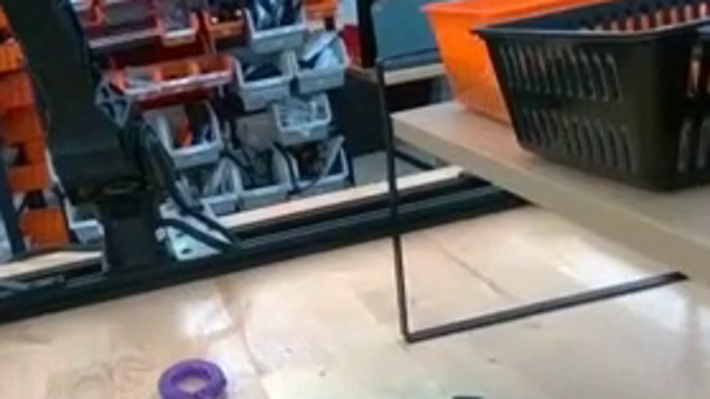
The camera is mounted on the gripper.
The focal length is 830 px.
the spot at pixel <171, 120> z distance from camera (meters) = 2.32
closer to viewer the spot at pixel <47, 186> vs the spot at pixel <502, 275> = spot at pixel <502, 275>
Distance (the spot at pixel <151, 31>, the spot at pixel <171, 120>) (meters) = 0.25
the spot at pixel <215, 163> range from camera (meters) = 2.34
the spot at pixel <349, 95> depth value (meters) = 2.38
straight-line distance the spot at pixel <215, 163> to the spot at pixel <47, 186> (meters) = 0.63
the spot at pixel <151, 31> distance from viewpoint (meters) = 2.26
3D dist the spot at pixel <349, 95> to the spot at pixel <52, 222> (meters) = 1.05
